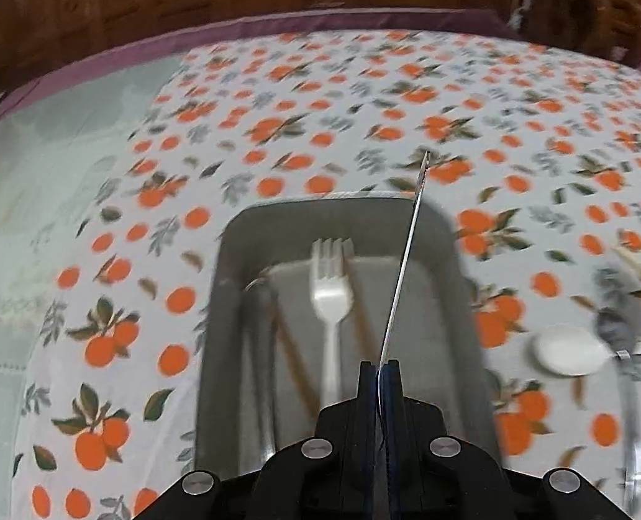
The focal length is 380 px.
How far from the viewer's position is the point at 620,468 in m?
0.142

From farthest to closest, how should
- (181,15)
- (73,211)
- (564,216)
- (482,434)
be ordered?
(181,15) > (73,211) > (564,216) > (482,434)

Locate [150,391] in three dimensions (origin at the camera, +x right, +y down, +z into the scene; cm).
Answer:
(-10.5, 7.6, 20.4)

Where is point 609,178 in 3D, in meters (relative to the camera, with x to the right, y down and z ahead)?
(0.279, -0.086, 0.290)

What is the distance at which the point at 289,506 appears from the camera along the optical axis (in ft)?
0.197

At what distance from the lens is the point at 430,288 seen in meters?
0.228

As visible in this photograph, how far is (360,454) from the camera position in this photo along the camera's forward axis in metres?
0.079

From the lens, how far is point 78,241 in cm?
29.0

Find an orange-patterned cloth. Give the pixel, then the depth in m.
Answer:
(318, 116), 0.366 m

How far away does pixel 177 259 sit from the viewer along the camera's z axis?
0.265 m

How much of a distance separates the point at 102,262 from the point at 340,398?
21.4 cm

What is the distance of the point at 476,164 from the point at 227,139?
23.4 centimetres

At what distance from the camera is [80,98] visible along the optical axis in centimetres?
51.1

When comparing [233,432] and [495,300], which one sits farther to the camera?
[495,300]

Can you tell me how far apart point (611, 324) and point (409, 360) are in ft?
0.478

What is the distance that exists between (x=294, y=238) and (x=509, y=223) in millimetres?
160

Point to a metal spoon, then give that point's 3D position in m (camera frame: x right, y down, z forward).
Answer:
(617, 340), at (0.193, 0.052, 0.191)

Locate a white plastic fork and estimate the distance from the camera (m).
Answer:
[331, 303], 0.221 m

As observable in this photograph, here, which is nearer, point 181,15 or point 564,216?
point 564,216

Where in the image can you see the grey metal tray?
(222, 303)

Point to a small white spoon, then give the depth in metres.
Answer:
(570, 349), 0.192 metres

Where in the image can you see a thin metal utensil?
(404, 259)

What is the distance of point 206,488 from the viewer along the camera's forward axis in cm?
6.6
